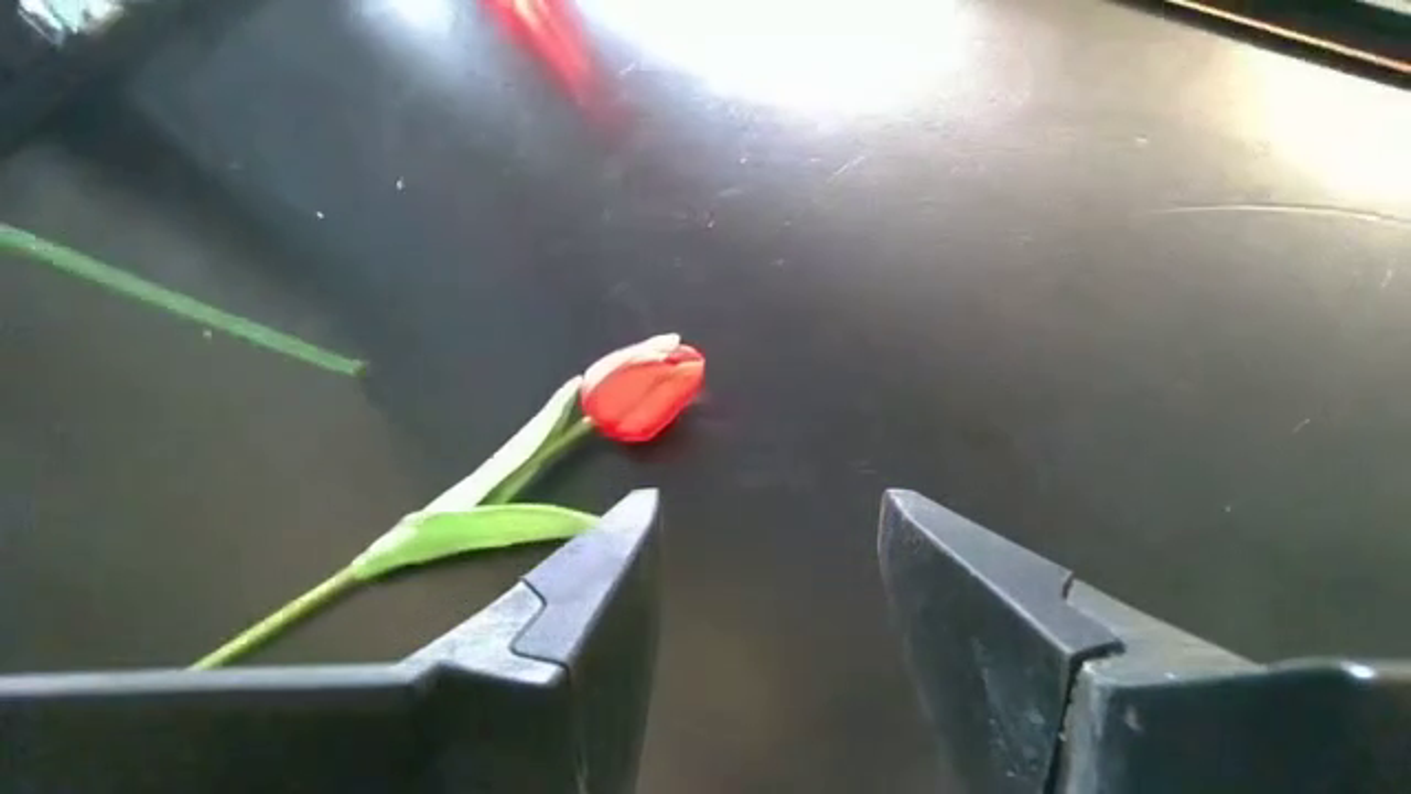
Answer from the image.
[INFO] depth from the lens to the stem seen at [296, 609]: 0.274 m.
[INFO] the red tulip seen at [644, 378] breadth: 0.044 m.
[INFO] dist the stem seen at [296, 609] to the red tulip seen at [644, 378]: 0.163 m.
